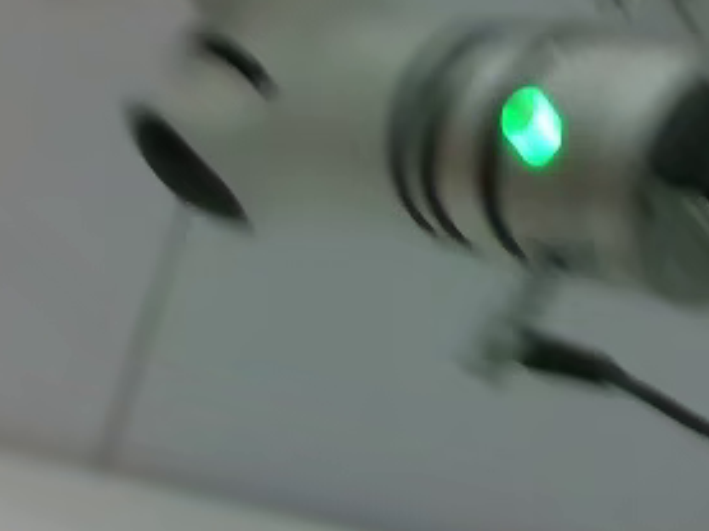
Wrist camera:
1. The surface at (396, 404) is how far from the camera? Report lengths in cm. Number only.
72.4
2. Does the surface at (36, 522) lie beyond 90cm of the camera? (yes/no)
No.
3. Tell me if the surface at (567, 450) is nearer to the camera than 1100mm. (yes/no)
Yes.
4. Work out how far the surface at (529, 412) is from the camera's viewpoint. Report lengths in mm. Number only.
739
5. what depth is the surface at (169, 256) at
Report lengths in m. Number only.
0.686
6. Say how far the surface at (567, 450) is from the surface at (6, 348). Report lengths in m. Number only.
0.269
